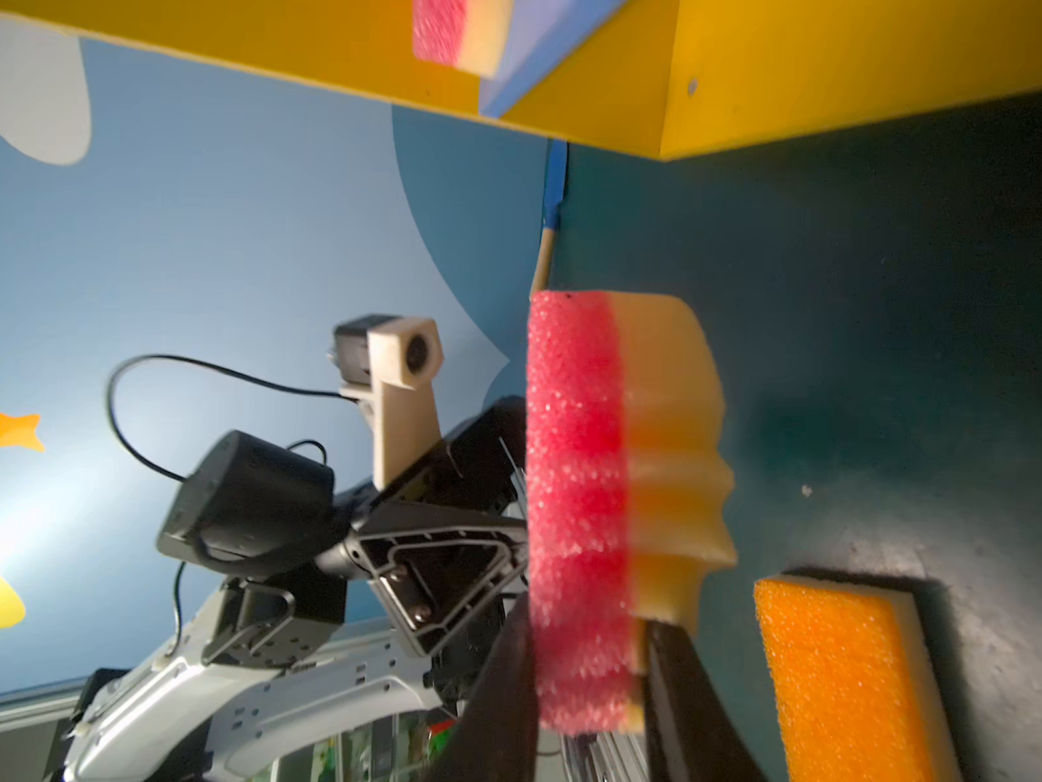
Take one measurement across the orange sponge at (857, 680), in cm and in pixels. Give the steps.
Actual size ≈ 6.8 cm
Edges: (776, 697), (929, 666)
Size in the image = sqrt((929 - 776)^2 + (697 - 666)^2) = 156 px
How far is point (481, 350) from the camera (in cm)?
71.9
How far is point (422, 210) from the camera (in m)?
0.627
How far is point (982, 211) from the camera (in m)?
0.154
